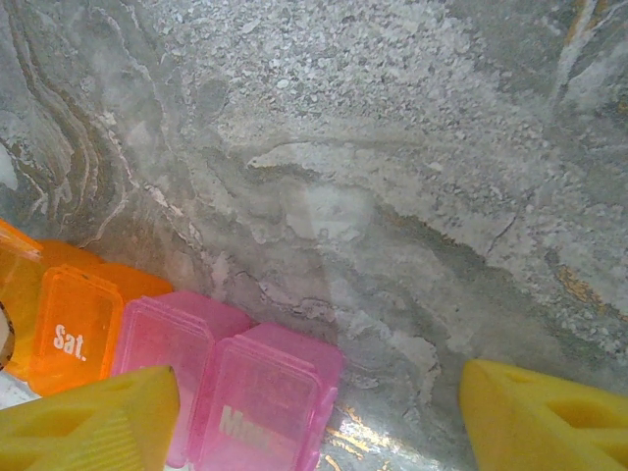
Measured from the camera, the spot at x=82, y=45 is 5 inches away.
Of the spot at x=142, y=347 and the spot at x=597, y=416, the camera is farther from the spot at x=142, y=347.
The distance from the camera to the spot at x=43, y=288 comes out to 4 inches.
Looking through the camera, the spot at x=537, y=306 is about 4 inches away.
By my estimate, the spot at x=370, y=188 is 4 inches from the camera.
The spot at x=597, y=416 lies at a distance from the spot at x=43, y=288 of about 5 inches.
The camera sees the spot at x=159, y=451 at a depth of 3 inches.
